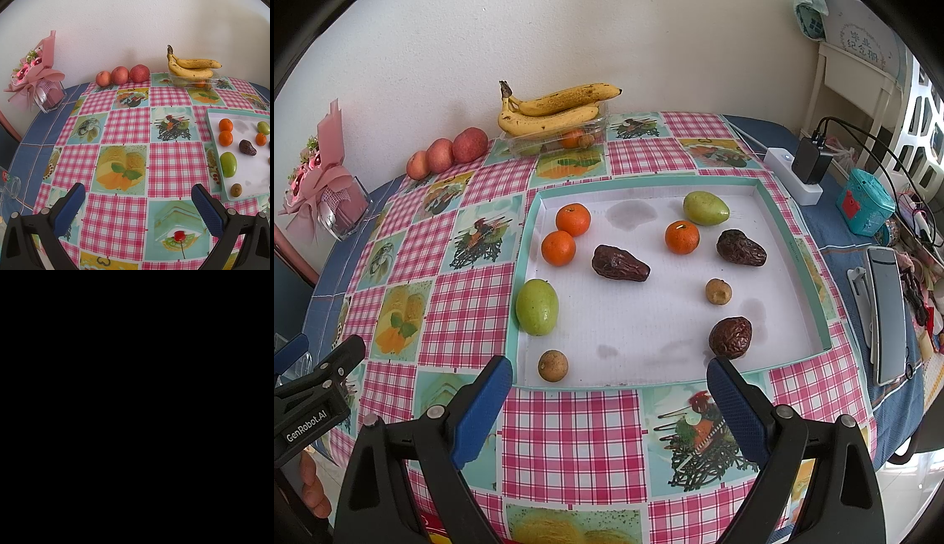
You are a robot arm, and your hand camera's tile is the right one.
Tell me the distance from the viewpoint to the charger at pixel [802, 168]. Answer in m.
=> Maybe 0.248 metres.
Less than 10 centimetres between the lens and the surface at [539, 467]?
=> No
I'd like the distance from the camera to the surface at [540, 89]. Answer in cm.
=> It's about 37.3 centimetres away.
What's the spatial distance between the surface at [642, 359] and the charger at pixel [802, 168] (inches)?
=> The distance is about 12.9 inches.
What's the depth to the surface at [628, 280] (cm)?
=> That's 22.7 centimetres.
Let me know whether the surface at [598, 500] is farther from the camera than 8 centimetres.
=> Yes
